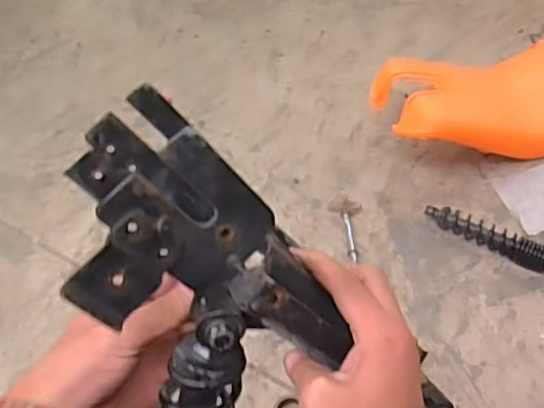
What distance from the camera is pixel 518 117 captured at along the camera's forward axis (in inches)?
44.75

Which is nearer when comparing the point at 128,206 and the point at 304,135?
the point at 128,206

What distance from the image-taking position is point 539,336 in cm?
88.5

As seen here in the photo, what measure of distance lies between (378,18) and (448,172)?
2.012 feet

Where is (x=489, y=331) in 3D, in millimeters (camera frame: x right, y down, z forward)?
(357, 211, 910)

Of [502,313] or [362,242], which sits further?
[362,242]

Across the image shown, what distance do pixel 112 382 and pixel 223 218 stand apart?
0.12m

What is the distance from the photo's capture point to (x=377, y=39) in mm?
1540

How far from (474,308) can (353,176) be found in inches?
15.36

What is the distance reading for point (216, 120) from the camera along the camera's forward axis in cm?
139.0

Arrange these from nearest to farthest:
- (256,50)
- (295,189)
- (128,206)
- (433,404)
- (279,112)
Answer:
1. (128,206)
2. (433,404)
3. (295,189)
4. (279,112)
5. (256,50)

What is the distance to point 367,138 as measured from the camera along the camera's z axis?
4.204 feet

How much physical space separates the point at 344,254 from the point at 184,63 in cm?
72.4

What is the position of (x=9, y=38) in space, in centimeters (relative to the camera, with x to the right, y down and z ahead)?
(-62.4, -40.3, 172.8)

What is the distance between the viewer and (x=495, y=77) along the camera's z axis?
1.12 meters

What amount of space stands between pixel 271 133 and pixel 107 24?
64.1 centimetres

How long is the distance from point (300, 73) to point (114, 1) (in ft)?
2.07

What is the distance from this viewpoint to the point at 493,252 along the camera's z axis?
1.01 metres

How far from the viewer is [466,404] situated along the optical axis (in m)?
0.83

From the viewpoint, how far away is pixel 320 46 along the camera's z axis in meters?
1.53

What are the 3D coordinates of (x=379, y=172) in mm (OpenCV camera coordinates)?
(223, -66, 1205)

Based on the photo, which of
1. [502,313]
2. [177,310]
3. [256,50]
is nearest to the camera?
[177,310]

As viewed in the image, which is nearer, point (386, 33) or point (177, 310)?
point (177, 310)
